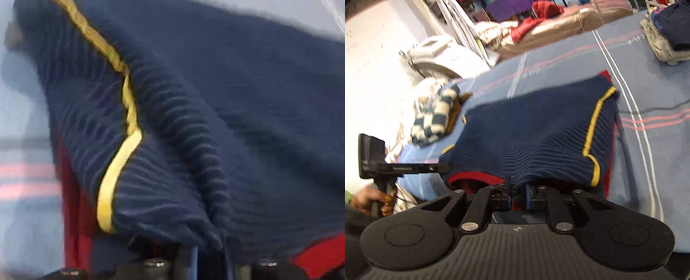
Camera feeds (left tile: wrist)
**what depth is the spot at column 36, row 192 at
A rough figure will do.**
Approximately 19 cm

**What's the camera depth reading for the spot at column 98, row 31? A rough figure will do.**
Approximately 20 cm

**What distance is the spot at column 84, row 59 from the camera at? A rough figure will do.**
Approximately 20 cm

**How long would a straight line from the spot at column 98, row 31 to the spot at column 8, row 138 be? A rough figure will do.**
Approximately 7 cm

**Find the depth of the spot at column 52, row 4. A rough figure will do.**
Approximately 21 cm

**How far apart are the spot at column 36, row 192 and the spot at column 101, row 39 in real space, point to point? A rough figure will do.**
Approximately 8 cm

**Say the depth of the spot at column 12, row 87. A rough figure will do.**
Approximately 21 cm

